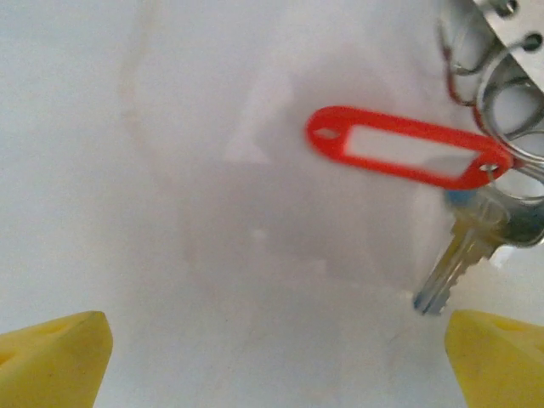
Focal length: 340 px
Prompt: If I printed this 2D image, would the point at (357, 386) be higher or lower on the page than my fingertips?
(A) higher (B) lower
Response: (B)

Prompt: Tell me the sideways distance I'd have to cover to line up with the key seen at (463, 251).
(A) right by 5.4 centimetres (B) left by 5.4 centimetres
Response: (A)

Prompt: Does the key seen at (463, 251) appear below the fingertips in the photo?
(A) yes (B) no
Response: (B)

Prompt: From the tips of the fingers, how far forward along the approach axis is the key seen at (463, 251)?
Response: 1.2 centimetres

